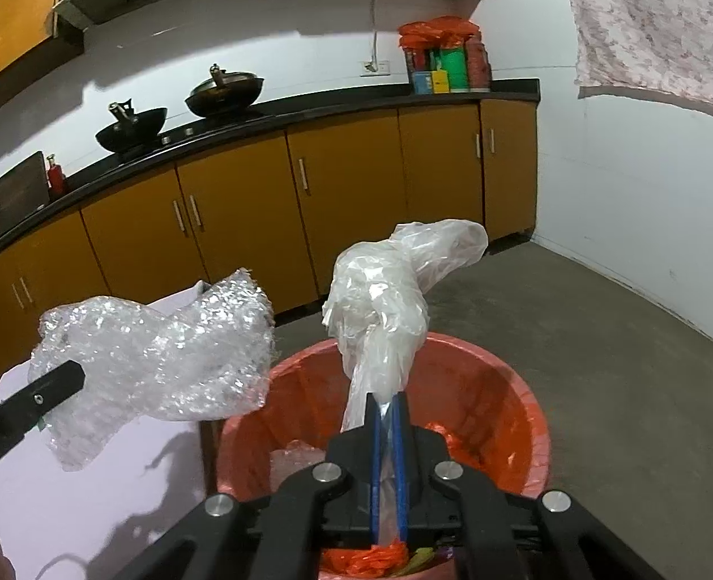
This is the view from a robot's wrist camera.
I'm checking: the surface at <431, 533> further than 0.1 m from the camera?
no
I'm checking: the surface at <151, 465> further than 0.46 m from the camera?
no
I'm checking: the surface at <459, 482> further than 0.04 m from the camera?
yes
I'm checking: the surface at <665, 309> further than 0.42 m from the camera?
yes
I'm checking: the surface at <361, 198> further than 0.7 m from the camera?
yes
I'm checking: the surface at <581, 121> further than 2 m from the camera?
no
